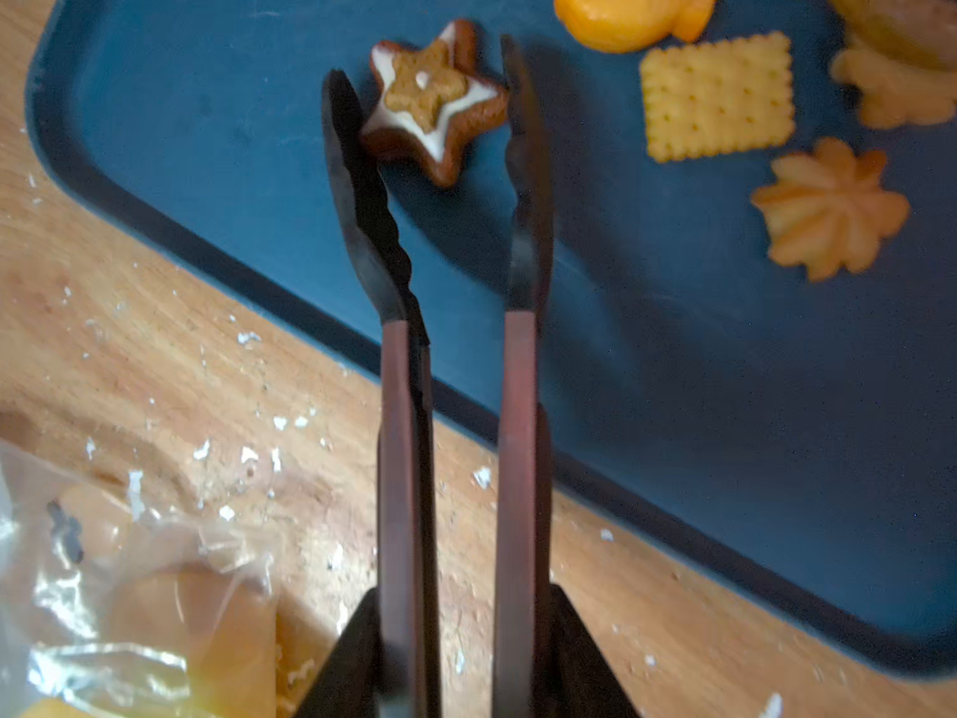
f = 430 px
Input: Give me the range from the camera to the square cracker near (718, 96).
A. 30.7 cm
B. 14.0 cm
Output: B
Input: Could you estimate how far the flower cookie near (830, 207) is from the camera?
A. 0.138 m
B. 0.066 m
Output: A
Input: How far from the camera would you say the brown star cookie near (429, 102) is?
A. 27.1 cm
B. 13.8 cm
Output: B
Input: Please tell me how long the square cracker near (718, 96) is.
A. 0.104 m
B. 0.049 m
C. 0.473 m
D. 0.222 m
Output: B
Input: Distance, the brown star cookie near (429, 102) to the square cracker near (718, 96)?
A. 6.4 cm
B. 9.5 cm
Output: B
